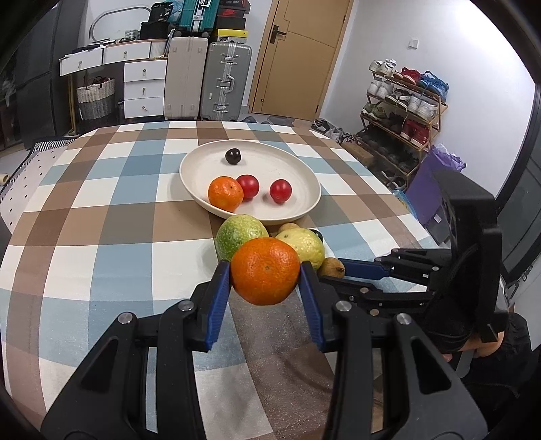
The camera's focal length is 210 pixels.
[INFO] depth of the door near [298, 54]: 6.7 ft
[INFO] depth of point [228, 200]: 0.8 ft
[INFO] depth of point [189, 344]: 0.2 ft
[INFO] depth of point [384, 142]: 5.5 ft
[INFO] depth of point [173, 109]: 5.1 ft
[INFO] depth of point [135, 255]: 0.7 ft
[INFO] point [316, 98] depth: 8.3 ft
